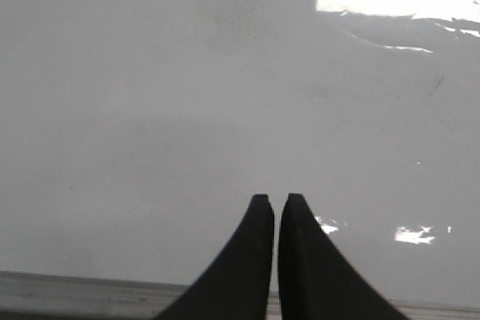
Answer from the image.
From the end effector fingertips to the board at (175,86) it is 153 millimetres.
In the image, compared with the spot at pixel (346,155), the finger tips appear lower.
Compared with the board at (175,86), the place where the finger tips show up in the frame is lower.
